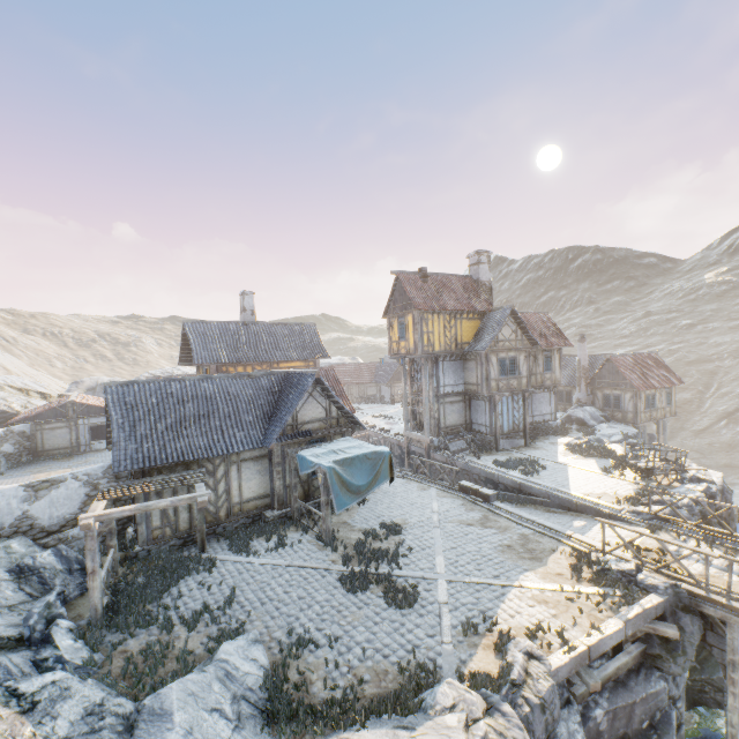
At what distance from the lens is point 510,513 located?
15672 mm

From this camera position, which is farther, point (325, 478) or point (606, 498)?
point (606, 498)

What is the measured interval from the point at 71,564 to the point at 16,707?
7.40m

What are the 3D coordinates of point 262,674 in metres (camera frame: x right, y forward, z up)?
(-2.35, 8.12, -6.71)

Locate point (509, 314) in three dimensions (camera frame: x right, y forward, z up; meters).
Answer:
(9.88, 26.02, 3.86)

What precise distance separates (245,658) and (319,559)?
4.59 metres

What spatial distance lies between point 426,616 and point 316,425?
31.5 feet

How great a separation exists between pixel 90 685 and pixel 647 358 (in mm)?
43049

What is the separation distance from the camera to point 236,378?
17.5 meters

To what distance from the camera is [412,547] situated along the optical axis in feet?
44.0

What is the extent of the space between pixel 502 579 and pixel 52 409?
3520 centimetres

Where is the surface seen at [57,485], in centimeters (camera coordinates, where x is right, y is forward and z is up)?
(-1201, 1420, -446)

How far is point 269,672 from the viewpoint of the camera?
7914 millimetres

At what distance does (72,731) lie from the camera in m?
5.94

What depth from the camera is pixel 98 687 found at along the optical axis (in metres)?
6.84

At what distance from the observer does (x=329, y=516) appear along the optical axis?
13.9 meters

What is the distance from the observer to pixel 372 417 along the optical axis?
138 ft

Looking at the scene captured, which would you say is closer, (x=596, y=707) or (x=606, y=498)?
(x=596, y=707)

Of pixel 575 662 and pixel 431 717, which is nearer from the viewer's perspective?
pixel 431 717

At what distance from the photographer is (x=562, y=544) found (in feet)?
43.1

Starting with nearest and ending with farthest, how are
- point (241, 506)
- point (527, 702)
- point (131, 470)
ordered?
point (527, 702) < point (131, 470) < point (241, 506)

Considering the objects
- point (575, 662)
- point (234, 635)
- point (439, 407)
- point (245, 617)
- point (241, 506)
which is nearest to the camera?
point (575, 662)

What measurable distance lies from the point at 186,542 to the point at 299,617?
262 inches
